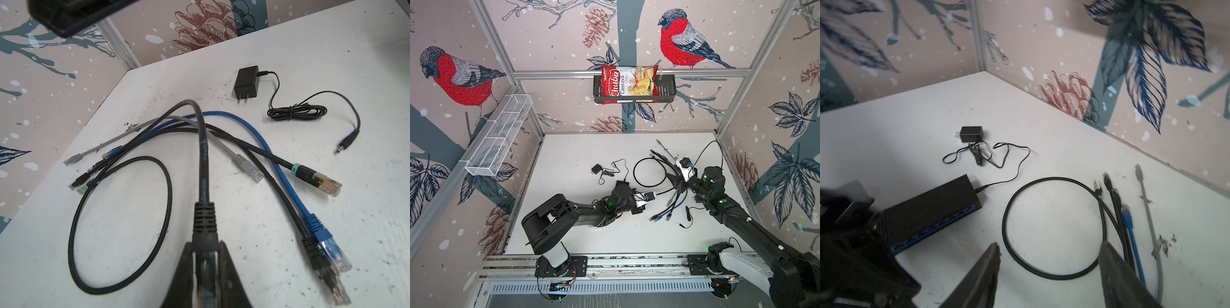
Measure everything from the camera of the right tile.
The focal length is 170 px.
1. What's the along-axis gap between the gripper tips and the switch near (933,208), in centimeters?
15.6 cm
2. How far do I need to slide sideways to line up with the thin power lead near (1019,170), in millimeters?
left: 67 mm
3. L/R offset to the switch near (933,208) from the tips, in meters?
left: 0.192 m
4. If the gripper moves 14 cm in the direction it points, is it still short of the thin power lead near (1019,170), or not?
yes
